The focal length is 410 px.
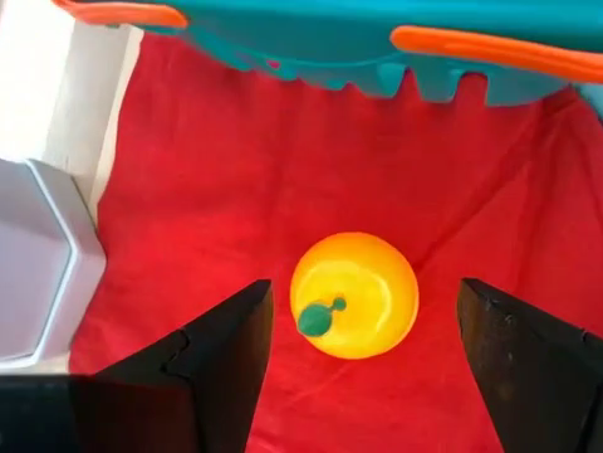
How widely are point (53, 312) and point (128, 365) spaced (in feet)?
0.667

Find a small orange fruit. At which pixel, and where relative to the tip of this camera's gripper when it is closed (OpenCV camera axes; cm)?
(353,296), offset (0.4, 0.6, 4.2)

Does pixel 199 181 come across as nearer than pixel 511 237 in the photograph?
No

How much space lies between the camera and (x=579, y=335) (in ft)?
0.232

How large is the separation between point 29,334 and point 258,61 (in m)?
0.190

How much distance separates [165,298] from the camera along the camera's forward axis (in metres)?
0.226

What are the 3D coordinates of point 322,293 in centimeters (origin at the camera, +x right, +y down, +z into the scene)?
(0.8, 2.5, 15.3)

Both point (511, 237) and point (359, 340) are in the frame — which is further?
point (511, 237)

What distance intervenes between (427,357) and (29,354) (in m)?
0.216

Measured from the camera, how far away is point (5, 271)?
20.6 centimetres

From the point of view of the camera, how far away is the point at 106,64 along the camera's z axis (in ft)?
0.846

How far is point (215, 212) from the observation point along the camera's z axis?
0.727 feet

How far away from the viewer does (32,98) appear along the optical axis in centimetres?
27.3

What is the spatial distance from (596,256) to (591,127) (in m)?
0.055

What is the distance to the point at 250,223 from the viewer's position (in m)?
0.215

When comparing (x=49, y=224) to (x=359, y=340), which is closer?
(x=359, y=340)

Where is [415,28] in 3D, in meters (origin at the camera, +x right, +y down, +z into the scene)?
(0.028, -0.048, 0.098)

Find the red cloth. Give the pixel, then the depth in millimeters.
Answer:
(229,164), 222 millimeters

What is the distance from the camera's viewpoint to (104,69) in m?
0.258
